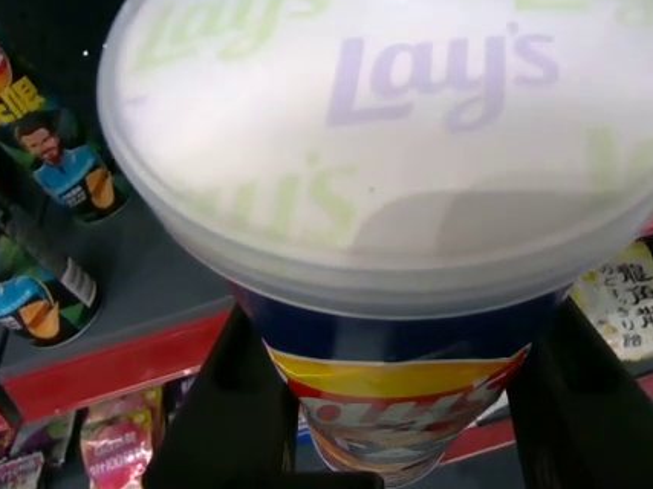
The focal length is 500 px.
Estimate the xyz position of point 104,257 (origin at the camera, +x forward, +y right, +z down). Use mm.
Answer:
(447, -192, 12)

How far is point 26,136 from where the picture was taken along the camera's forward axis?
41.5 cm

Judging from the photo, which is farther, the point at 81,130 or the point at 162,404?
the point at 162,404

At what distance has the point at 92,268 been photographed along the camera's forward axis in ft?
1.452

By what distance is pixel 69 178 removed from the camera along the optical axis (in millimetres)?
445

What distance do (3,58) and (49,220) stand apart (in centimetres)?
17.1

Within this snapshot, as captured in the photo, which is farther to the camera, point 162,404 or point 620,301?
point 162,404

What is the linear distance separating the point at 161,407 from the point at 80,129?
0.504 metres

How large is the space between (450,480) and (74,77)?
92.3cm

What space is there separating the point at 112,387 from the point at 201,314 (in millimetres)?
97

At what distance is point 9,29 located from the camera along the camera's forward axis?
50.1 centimetres

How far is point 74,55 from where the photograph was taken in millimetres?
524

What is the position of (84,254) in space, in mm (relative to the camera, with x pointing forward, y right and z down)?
(459, -214, 10)

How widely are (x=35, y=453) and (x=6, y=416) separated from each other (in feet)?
1.558

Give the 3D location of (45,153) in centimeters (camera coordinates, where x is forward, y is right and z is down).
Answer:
(42.7, -23.0, -7.4)

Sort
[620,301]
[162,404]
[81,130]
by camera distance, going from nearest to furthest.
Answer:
[81,130] → [620,301] → [162,404]

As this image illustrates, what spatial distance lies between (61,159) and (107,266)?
0.316ft

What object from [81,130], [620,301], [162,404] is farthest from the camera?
[162,404]

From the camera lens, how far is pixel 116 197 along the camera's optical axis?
476 mm

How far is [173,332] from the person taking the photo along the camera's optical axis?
0.373 m

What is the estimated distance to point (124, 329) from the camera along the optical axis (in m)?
0.384

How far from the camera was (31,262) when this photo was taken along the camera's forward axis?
35.4cm
